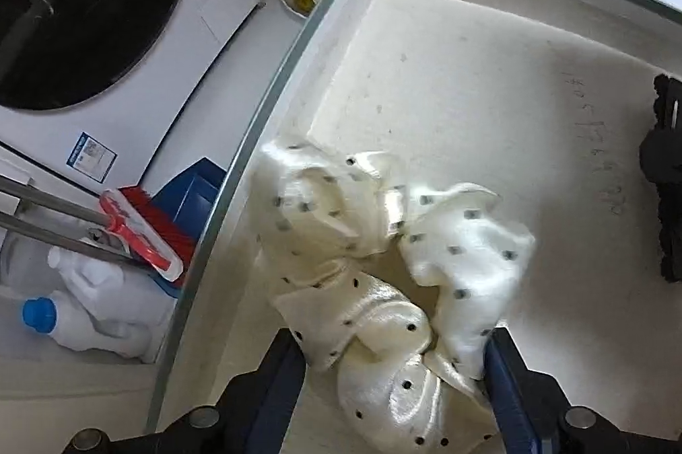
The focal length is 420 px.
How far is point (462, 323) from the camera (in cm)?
9.9
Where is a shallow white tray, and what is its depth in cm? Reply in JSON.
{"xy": [491, 64], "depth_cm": 15.8}
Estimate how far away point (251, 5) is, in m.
0.856
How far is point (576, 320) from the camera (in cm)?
13.0
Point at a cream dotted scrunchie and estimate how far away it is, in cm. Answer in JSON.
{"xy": [408, 386], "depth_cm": 10.1}
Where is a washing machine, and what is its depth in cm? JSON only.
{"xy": [69, 40], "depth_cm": 45.4}
